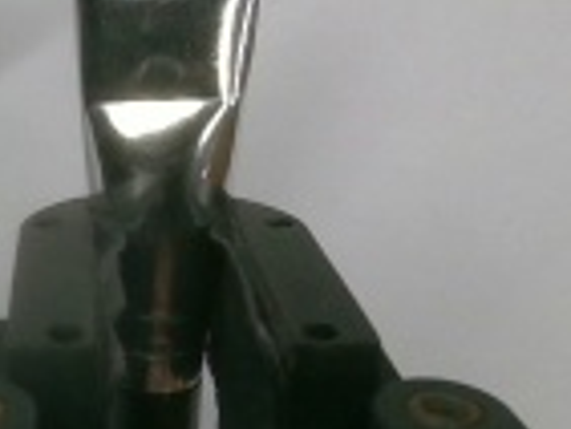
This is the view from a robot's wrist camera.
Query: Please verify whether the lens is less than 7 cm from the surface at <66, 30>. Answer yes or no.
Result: No
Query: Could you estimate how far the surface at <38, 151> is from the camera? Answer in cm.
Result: ~16.8 cm
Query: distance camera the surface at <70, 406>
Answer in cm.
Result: ~7.3 cm
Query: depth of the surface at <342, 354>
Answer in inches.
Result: ~3.0 in
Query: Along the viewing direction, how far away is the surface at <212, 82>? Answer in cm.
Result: ~8.2 cm
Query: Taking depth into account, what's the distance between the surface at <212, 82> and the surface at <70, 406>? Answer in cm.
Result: ~3.2 cm
